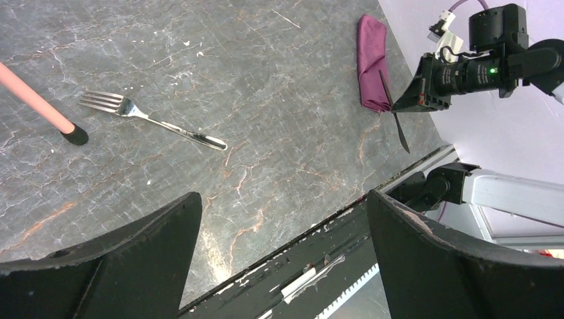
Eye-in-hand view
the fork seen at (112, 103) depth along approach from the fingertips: 20.7 cm
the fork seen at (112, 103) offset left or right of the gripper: left by 21.7 cm
